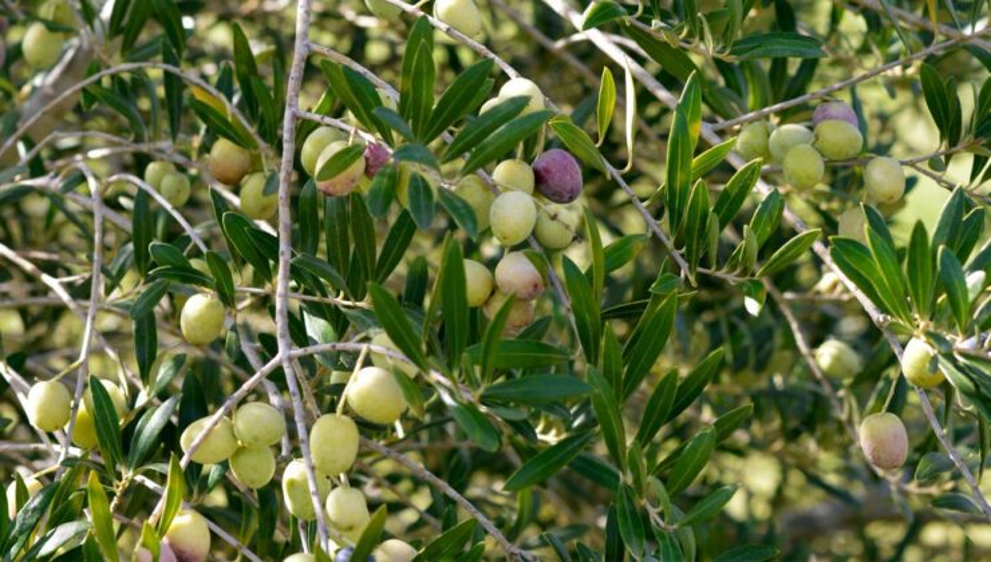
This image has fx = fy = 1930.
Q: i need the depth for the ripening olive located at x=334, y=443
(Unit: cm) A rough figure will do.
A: ~64cm
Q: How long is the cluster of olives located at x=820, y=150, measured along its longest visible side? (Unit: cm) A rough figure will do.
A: ~7cm
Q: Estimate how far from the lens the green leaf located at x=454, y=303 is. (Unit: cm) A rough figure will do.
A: ~64cm
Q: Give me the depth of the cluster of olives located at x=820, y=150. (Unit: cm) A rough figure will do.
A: ~79cm
